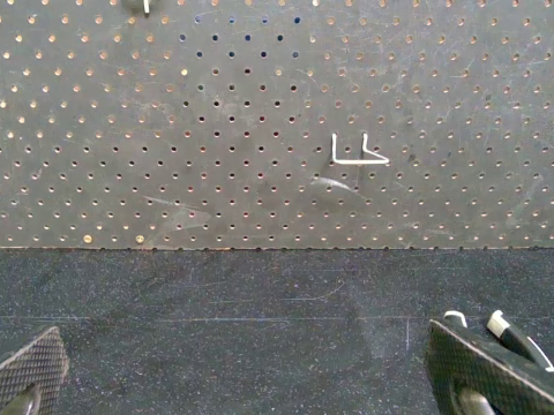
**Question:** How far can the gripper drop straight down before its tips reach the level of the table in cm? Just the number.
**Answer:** 14.9

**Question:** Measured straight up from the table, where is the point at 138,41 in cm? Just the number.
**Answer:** 19.0

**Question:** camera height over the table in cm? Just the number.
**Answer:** 22.9

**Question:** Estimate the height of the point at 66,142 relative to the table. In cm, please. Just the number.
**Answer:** 10.9

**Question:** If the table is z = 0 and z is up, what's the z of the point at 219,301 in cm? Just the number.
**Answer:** 0.0

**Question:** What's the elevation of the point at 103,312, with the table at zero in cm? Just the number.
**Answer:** 0.0

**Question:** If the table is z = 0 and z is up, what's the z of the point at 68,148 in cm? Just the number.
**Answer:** 10.4

